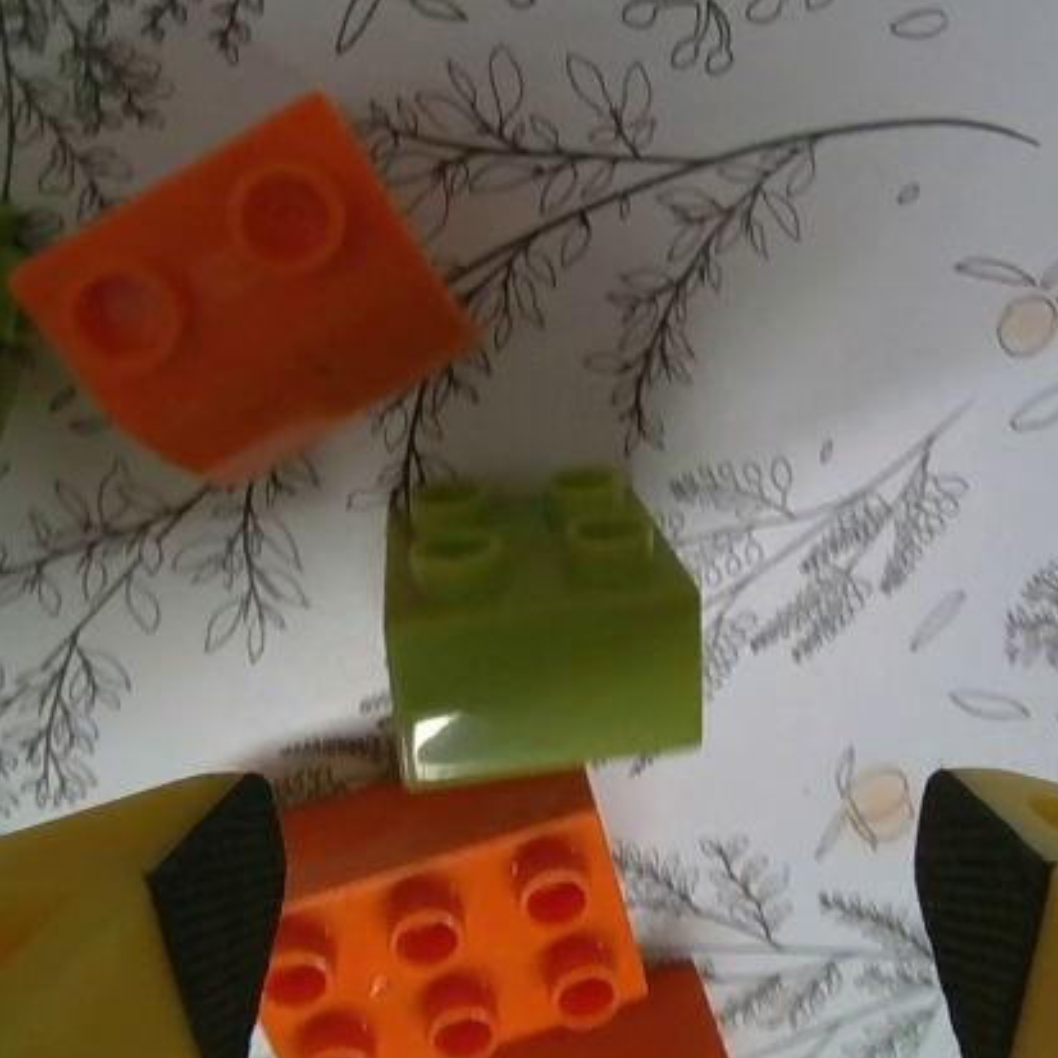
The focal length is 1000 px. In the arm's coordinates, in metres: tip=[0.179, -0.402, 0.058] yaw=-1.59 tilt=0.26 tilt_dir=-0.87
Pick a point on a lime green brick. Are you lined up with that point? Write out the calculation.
Lime green brick: at (541, 634)
Going straight down, the gripper lands at: (576, 751)
Error right in the picture ≈ -0.003 m
Error up in the picture ≈ 0.014 m
Picture right, in the arm's axes = (cos(yaw), sin(yaw)) = (cos(-1.59), sin(-1.59)) = (-0.019, -1.000)
Picture up, in the arm's axes = (-sin(yaw), cos(yaw)) = (1.000, -0.019)
Move = error right × picture right + error up × picture up = -0.003 × (-0.019, -1.000) + 0.014 × (1.000, -0.019) = (0.014, 0.003) m
Target = tip + move = (0.179, -0.402) + (0.014, 0.003) = (0.193, -0.399) m
Length of the move = √(0.014² + 0.003²) = 0.014 m
Lined up (within 0.02 m)? 0.014 < 0.02, so yes
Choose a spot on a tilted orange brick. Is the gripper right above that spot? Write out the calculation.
Tilted orange brick: at (236, 311)
Going straight down, the gripper lands at: (576, 751)
Error right in the picture ≈ -0.029 m
Error up in the picture ≈ 0.047 m
Picture right, in the arm's axes = (cos(yaw), sin(yaw)) = (cos(-1.59), sin(-1.59)) = (-0.019, -1.000)
Picture up, in the arm's axes = (-sin(yaw), cos(yaw)) = (1.000, -0.019)
Move = error right × picture right + error up × picture up = -0.029 × (-0.019, -1.000) + 0.047 × (1.000, -0.019) = (0.048, 0.028) m
Target = tip + move = (0.179, -0.402) + (0.048, 0.028) = (0.227, -0.374) m
Length of the move = √(0.048² + 0.028²) = 0.056 m
Lined up (within 0.02 m)? 0.056 ≥ 0.02, so no
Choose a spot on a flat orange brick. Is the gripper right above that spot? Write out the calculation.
Flat orange brick: at (447, 964)
Going straight down, the gripper lands at: (576, 751)
Error right in the picture ≈ -0.015 m
Error up in the picture ≈ -0.033 m
Picture right, in the arm's axes = (cos(yaw), sin(yaw)) = (cos(-1.59), sin(-1.59)) = (-0.019, -1.000)
Picture up, in the arm's axes = (-sin(yaw), cos(yaw)) = (1.000, -0.019)
Move = error right × picture right + error up × picture up = -0.015 × (-0.019, -1.000) + (-0.033) × (1.000, -0.019) = (-0.033, 0.016) m
Target = tip + move = (0.179, -0.402) + (-0.033, 0.016) = (0.146, -0.386) m
Length of the move = √((-0.033)² + 0.016²) = 0.037 m
Lined up (within 0.02 m)? 0.037 ≥ 0.02, so no
